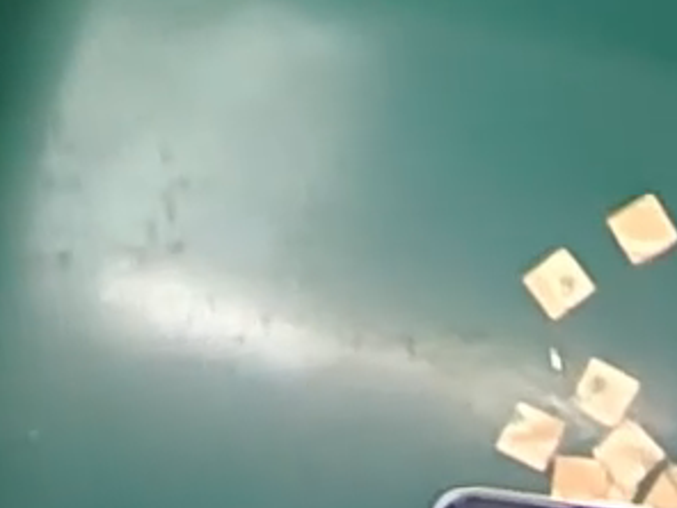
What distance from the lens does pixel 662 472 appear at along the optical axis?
398mm

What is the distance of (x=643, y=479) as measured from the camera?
399 mm

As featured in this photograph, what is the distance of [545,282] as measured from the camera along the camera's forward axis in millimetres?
412

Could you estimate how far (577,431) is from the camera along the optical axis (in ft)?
1.327

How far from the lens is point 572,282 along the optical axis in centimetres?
41.0

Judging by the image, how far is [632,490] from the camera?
0.399 m
